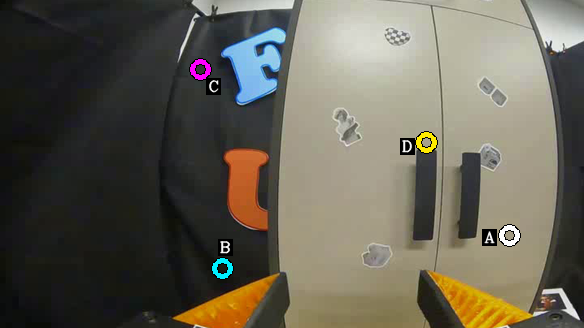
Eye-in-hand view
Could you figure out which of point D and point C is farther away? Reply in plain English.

That would be point C.

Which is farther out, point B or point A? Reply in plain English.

I think point B.

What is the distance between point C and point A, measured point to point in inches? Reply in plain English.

~44.6 inches

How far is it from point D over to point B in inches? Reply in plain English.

Around 33.3 inches.

